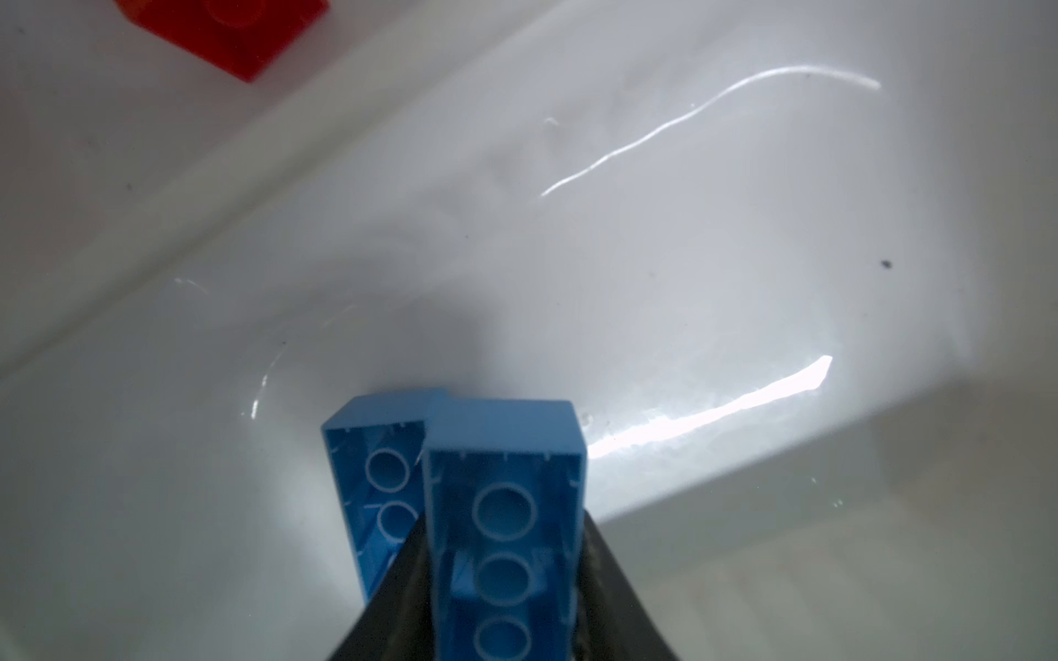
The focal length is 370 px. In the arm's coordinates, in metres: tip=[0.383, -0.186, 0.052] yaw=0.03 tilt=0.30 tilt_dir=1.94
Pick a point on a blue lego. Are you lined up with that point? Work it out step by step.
Blue lego: pixel (505, 453)
Spot straight below the gripper: (505, 533)
Offset right in the picture ≈ 0.001 m
Offset up in the picture ≈ 0.030 m
Picture right, in the arm's axes = (cos(yaw), sin(yaw)) = (cos(0.03), sin(0.03)) = (1.000, 0.030)
Picture up, in the arm's axes = (-sin(yaw), cos(yaw)) = (-0.030, 1.000)
Move = offset right × picture right + offset up × picture up = 0.001 × (1.000, 0.030) + 0.030 × (-0.030, 1.000) = (0.000, 0.030) m
Target = tip + move = (0.383, -0.186) + (0.000, 0.030) = (0.383, -0.156) m
Length of the move = √(0.000² + 0.030²) = 0.030 m
Lined up (within 0.02 m)? 0.030 ≥ 0.02, so no
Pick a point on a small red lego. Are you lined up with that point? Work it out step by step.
Small red lego: pixel (237, 33)
Spot straight below the gripper: (505, 533)
Offset right in the picture ≈ -0.068 m
Offset up in the picture ≈ 0.117 m
Picture right, in the arm's axes = (cos(yaw), sin(yaw)) = (cos(0.03), sin(0.03)) = (1.000, 0.030)
Picture up, in the arm's axes = (-sin(yaw), cos(yaw)) = (-0.030, 1.000)
Move = offset right × picture right + offset up × picture up = -0.068 × (1.000, 0.030) + 0.117 × (-0.030, 1.000) = (-0.072, 0.115) m
Target = tip + move = (0.383, -0.186) + (-0.072, 0.115) = (0.311, -0.071) m
Length of the move = √((-0.072)² + 0.115²) = 0.136 m
Lined up (within 0.02 m)? 0.136 ≥ 0.02, so no
